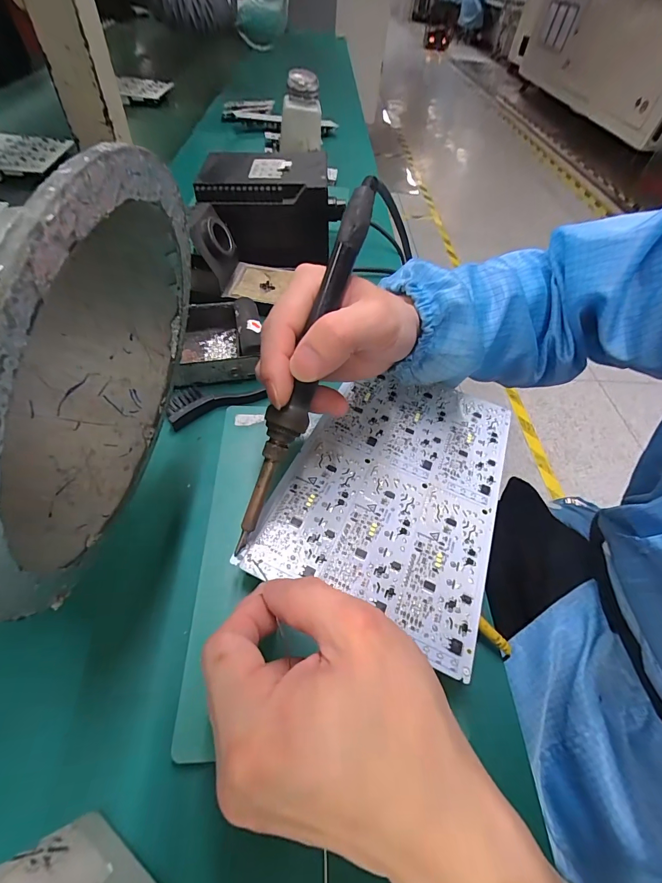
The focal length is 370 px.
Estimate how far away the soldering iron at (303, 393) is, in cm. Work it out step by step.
Edge pixels: (375, 189), (235, 554)
Physical span across the line of sight ≈ 20.5 cm
Apparent span = √((375 - 235)² + (554 - 189)²) = 391 px
Depth = focal length × physical span / apparent span = 370 × 20.5 / 391 = 19.4 cm
